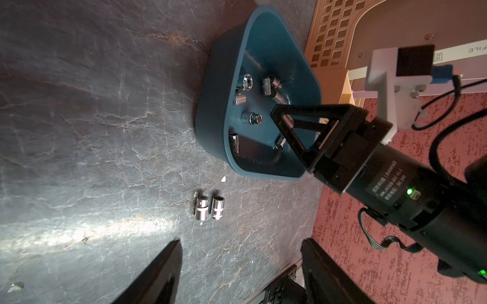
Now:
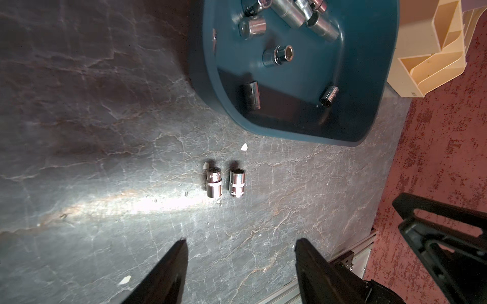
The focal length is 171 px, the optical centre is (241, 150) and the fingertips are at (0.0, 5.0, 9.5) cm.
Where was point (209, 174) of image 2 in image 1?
[199, 201]
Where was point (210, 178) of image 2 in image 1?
[200, 204]
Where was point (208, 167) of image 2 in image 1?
[197, 195]
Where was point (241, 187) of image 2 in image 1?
[220, 211]
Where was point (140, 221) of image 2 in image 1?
[142, 242]
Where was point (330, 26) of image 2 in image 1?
[283, 98]
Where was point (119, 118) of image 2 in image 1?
[142, 159]
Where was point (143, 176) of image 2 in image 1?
[150, 204]
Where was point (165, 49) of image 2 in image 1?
[180, 110]
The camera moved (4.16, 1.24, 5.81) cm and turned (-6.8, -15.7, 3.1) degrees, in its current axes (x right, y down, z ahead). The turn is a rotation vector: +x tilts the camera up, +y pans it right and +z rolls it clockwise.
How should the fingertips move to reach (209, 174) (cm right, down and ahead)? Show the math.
Match in image 1: (199, 201)
Lens distortion: small
With the camera's turn undone = (199, 201) rotated by (6.8, 15.7, -3.1) degrees = (249, 179)
Disparity in x = 249 - 209 = 40 px
Pixels from centre = 249 - 241 = 8 px
Depth = (focal length * move right - pixels from centre * move ahead) / disparity = (171 * 4.16 - 8 * 5.81) / 40 = (711.36 - 46.48) / 40 = 664.88 / 40 = 16.6 cm
Right of the camera ~ -3.0 cm
Down from the camera ~ 2.1 cm
From the fingertips = (right, down, depth) - fingertips = (-3.0, 2.1, 16.6) - (0.0, 5.0, 9.5) = (-3.0, -2.9, 7.1) cm
Would closing now pinch that exact spot? no
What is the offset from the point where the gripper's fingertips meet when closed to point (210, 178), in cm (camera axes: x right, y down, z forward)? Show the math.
Match in image 1: (200, 204)
Lens distortion: small
With the camera's turn undone = (200, 204) rotated by (6.8, 15.7, -3.1) degrees = (250, 182)
Disparity in x = 250 - 210 = 40 px
Pixels from centre = 250 - 241 = 9 px
Depth = (focal length * move right - pixels from centre * move ahead) / disparity = (171 * 4.16 - 9 * 5.81) / 40 = (711.36 - 52.29) / 40 = 659.07 / 40 = 16.5 cm
Right of the camera ~ -2.9 cm
Down from the camera ~ 2.5 cm
From the fingertips = (right, down, depth) - fingertips = (-2.9, 2.5, 16.5) - (0.0, 5.0, 9.5) = (-2.9, -2.5, 7.0) cm
Would closing now pinch that exact spot? no
